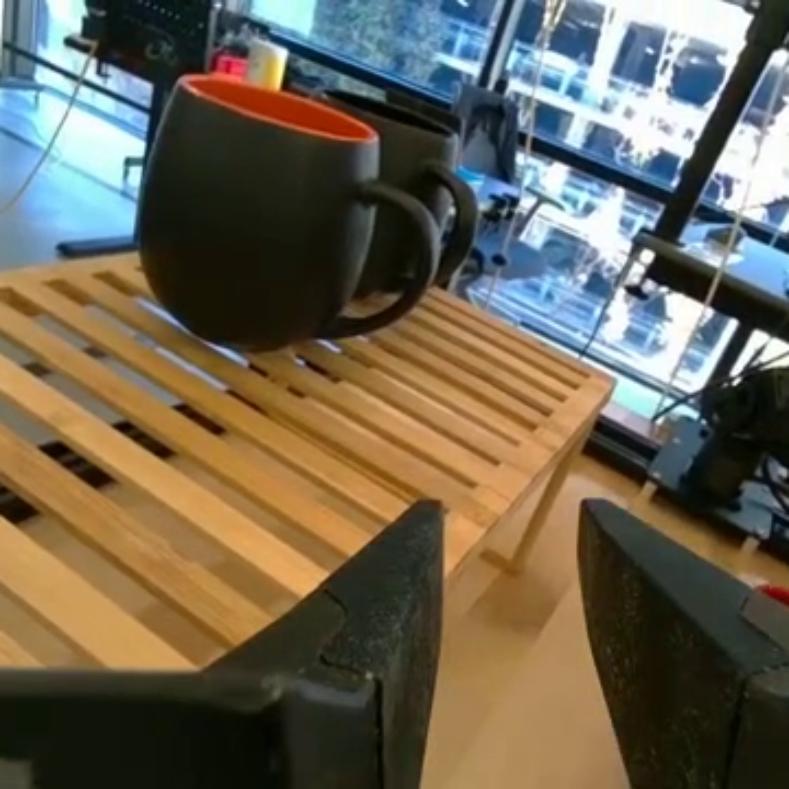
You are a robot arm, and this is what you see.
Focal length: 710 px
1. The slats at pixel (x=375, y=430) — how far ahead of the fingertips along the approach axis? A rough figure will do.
About 20 centimeters.
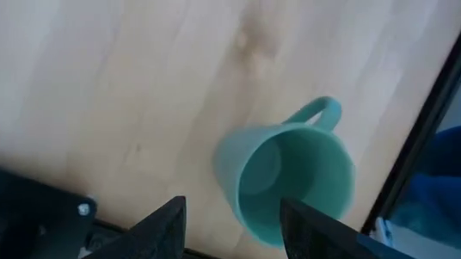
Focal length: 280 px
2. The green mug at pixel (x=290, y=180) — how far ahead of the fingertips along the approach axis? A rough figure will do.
About 14 centimeters.
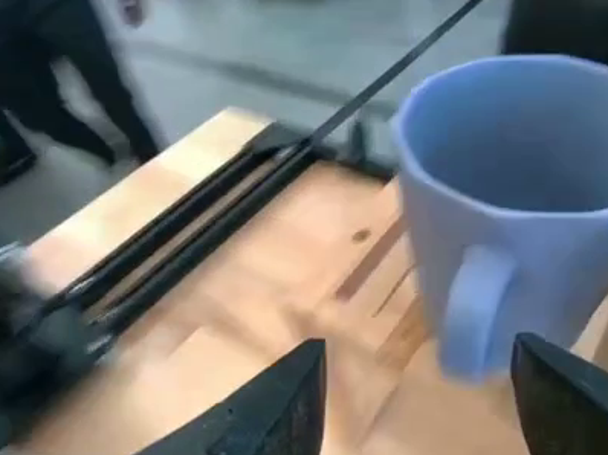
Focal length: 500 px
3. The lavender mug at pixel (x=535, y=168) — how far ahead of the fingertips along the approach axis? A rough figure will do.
About 11 centimeters.
